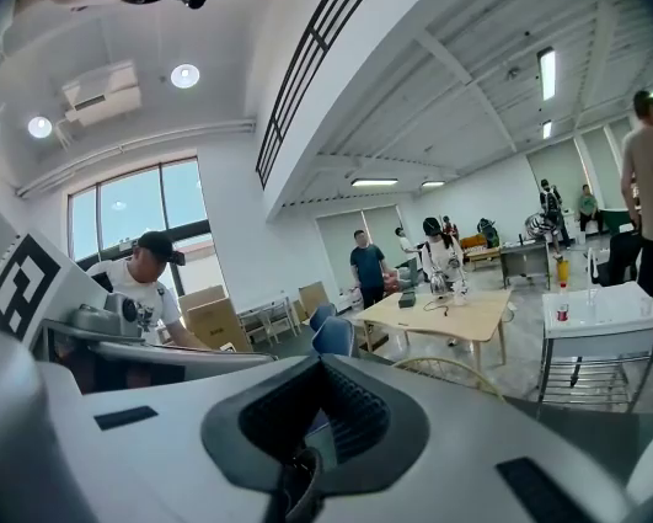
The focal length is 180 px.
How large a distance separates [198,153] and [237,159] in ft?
3.100

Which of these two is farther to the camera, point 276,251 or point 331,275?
point 331,275

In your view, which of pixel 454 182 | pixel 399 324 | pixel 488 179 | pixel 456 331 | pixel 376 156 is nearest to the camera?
pixel 456 331

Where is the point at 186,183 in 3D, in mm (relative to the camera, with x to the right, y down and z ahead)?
(-3208, -1793, 3493)

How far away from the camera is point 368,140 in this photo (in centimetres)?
239.4

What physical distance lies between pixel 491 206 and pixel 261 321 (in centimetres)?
614.4

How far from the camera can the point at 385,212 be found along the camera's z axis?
5.779 metres

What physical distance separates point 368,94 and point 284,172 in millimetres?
1432

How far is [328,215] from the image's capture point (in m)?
4.774

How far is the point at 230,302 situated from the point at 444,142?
14.450 ft

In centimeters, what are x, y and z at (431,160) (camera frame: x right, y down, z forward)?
(231.6, -224.1, 353.3)

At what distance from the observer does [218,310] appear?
2.143 m

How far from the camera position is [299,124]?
1.778 meters

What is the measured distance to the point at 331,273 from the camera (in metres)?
4.612

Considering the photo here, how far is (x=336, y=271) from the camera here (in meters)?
4.691

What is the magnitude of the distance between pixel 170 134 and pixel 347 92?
13.163 ft

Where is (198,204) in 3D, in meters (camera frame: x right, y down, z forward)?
(-2.861, -1.280, 3.595)

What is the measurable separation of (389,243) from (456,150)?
318.4cm

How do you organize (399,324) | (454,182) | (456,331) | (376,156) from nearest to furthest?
(456,331), (399,324), (376,156), (454,182)

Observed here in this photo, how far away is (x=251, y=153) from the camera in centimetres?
394.8

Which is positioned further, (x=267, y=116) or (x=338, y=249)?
(x=338, y=249)

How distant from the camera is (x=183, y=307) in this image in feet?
7.838

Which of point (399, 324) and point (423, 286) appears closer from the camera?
point (399, 324)
